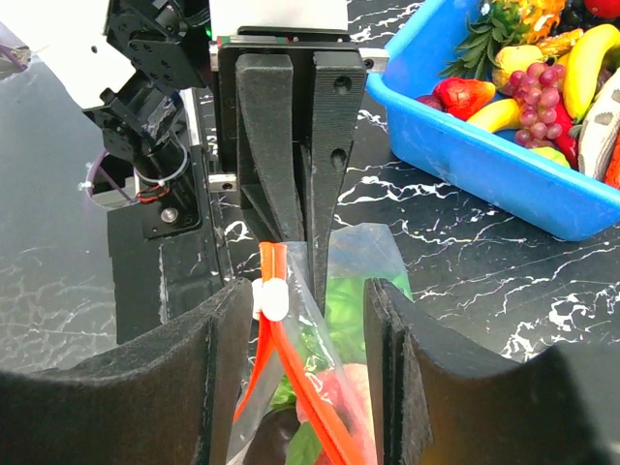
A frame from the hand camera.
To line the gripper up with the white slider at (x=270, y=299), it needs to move 1.4 cm to the left.
